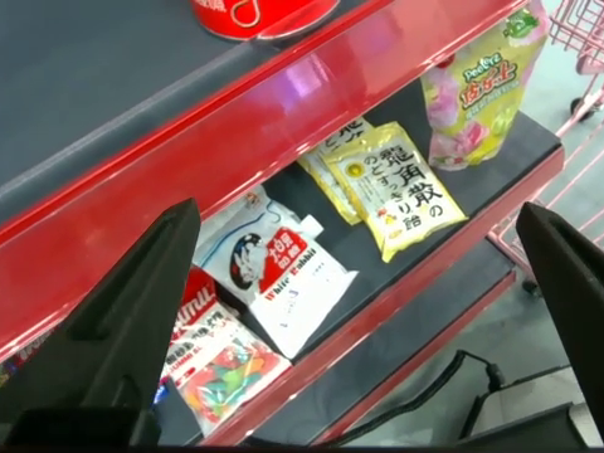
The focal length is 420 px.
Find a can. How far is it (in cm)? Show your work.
Position in the image: (239, 19)
Opposite edges: (199, 20), (320, 20)
Apparent size = 320 - 199 = 121 px
Real size: about 4.8 cm
Depth = focal length * real size / apparent size = 420 * 4.8 / 121 = 16.7 cm
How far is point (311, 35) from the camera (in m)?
0.166
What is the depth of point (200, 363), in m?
0.503
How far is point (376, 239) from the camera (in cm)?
56.6
